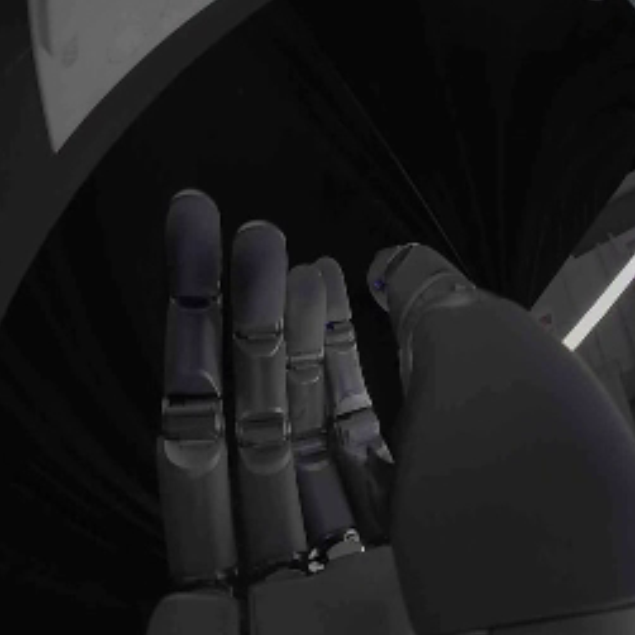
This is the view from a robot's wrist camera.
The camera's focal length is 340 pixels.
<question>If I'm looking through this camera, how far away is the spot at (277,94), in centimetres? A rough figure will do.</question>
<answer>Around 48 cm.</answer>
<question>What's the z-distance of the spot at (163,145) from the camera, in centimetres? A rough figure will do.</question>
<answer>Around 41 cm.</answer>
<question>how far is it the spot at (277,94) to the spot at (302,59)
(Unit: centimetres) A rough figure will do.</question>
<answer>Around 6 cm.</answer>
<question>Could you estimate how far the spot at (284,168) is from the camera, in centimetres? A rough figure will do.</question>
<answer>Around 53 cm.</answer>
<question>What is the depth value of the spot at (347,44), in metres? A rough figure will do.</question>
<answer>Around 0.51 m.</answer>
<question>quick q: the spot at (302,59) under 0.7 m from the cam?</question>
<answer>Yes.</answer>
